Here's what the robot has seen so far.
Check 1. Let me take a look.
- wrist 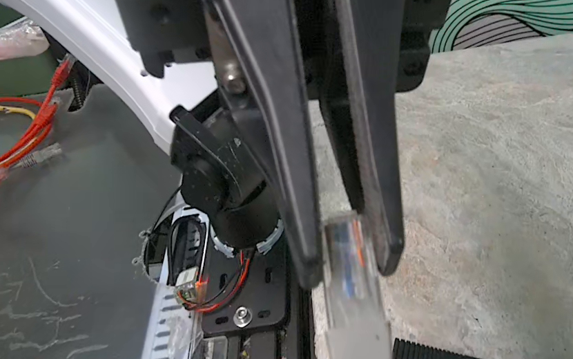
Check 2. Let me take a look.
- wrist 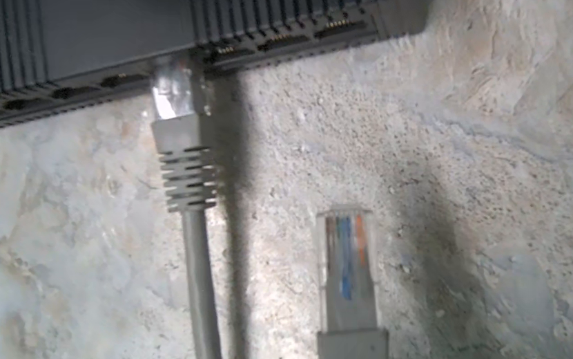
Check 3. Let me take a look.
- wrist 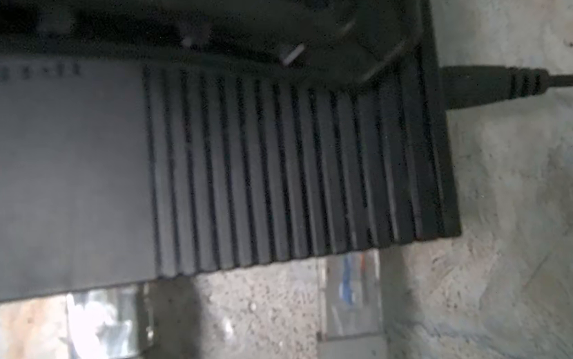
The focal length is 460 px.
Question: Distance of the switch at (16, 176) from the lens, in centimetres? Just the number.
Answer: 8

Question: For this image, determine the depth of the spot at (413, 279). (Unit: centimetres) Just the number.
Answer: 10

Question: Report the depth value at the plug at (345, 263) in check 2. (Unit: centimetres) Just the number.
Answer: 9

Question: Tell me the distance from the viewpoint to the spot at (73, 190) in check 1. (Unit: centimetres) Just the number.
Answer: 56

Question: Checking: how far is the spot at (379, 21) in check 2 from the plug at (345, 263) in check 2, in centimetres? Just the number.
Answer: 5

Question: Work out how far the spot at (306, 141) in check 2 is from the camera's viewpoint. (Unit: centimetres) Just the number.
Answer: 13

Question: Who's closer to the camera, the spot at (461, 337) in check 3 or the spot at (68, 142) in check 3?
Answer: spot at (68, 142) in check 3

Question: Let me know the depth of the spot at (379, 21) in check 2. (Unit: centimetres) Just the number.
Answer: 11

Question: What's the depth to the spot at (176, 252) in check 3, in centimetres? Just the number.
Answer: 8

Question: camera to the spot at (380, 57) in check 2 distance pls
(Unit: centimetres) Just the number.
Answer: 12

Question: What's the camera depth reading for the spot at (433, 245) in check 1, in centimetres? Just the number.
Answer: 42

